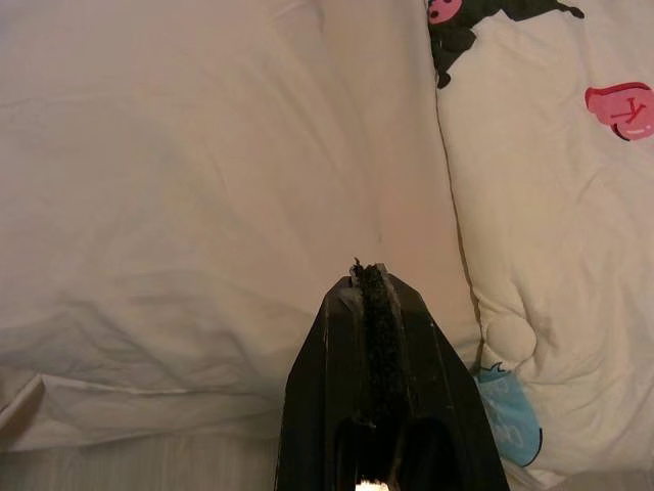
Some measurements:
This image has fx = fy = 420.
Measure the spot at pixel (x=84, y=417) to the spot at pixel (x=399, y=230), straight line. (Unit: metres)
~0.286 m.
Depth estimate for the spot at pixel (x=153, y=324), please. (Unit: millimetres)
~222 mm.
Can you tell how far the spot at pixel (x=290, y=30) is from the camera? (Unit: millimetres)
~292 mm.
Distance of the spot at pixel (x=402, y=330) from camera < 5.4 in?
Yes.
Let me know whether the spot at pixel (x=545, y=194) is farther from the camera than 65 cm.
No.
